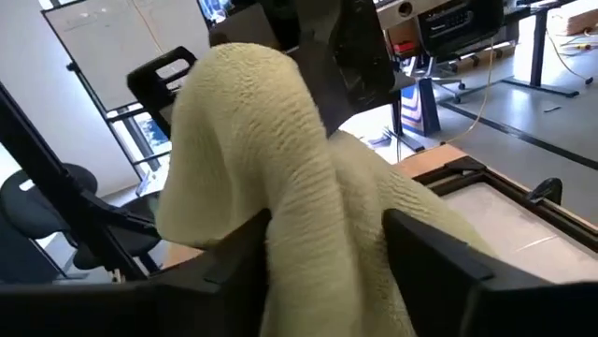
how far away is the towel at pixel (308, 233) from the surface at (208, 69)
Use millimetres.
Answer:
around 58 millimetres
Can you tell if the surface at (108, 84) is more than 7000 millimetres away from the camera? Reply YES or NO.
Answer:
NO
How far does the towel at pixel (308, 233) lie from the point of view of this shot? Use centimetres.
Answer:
around 8.4 centimetres
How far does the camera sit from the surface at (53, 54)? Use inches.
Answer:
around 104.3 inches
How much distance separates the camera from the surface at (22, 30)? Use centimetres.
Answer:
around 253.9 centimetres
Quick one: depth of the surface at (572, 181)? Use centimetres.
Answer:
around 182.6 centimetres
